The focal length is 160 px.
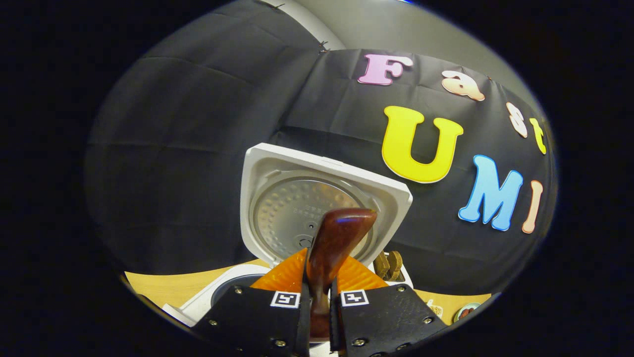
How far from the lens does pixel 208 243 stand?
72.8cm

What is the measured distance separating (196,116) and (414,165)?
99.0 cm

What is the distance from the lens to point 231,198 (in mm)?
725

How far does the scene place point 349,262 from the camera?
0.356 feet

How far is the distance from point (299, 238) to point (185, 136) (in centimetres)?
75.0

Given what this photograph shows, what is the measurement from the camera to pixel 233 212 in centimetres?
72.3

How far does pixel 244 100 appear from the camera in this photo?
67.1cm

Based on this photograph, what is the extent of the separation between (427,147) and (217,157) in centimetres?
95.6

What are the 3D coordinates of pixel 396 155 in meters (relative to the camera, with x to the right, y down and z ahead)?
(0.305, -0.113, 0.565)

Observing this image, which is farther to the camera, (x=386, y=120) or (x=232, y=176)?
(x=232, y=176)

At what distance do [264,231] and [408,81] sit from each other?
938 millimetres

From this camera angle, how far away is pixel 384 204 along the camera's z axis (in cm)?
18.9

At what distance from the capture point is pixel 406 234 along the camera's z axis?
51.9 cm

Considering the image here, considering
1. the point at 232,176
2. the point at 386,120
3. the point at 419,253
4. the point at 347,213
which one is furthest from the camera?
the point at 232,176

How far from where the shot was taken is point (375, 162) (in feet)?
1.999

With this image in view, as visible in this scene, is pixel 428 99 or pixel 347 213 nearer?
pixel 347 213

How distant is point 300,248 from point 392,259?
25.0cm

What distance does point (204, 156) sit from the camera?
63.8 centimetres

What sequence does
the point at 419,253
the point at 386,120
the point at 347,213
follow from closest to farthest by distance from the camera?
the point at 347,213 < the point at 419,253 < the point at 386,120

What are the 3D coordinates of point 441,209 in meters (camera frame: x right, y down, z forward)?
(0.470, 0.123, 0.471)

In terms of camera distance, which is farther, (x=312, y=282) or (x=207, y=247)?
(x=207, y=247)

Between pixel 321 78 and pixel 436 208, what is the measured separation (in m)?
0.907

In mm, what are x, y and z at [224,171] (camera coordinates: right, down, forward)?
(-484, -60, 726)
